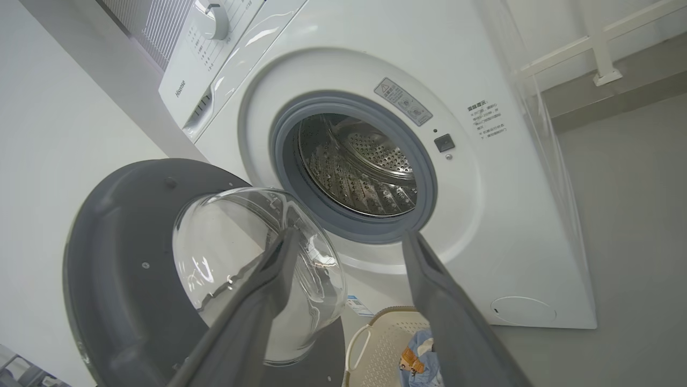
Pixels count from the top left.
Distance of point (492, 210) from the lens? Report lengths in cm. 35.7 centimetres.
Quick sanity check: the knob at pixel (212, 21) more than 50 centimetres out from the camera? Nope.
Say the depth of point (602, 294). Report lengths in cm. 47.0 centimetres.
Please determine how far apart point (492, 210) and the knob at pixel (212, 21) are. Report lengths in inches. 18.3 inches.
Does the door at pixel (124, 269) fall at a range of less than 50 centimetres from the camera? Yep.
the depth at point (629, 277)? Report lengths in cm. 46.1 centimetres.
